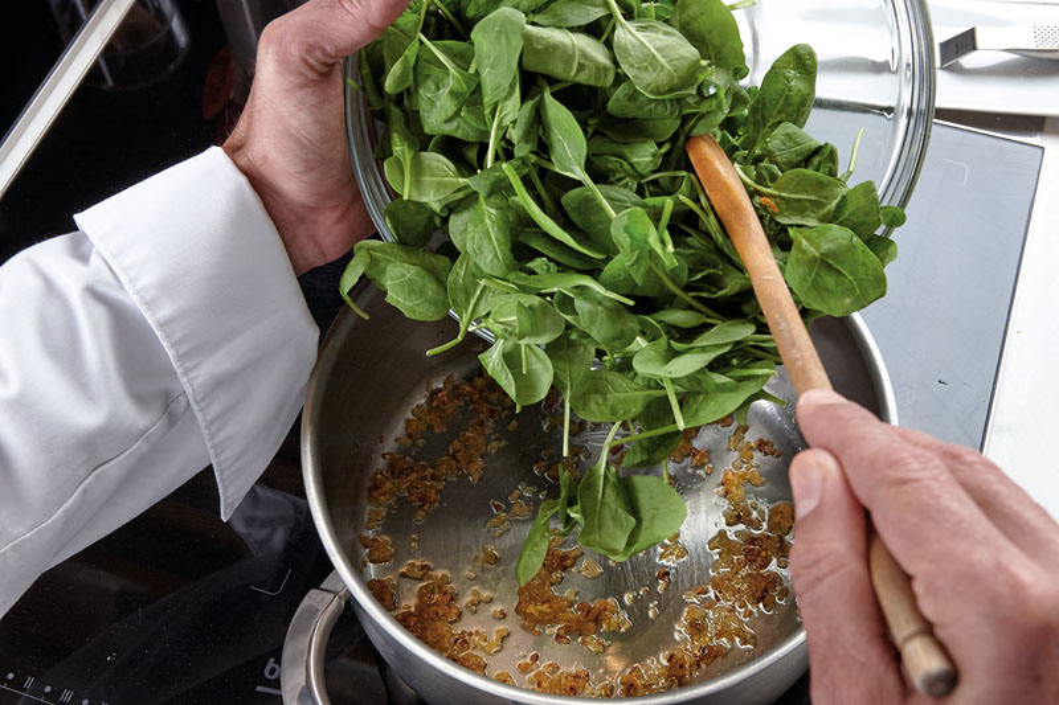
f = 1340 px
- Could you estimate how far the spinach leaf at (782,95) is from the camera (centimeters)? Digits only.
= 53.8
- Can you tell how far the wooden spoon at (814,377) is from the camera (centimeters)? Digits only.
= 45.0
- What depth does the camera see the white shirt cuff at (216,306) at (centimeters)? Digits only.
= 56.4
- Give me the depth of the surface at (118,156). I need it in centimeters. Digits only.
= 73.1
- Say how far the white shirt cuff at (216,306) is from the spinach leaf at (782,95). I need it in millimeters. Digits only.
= 249
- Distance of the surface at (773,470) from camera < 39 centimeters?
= no
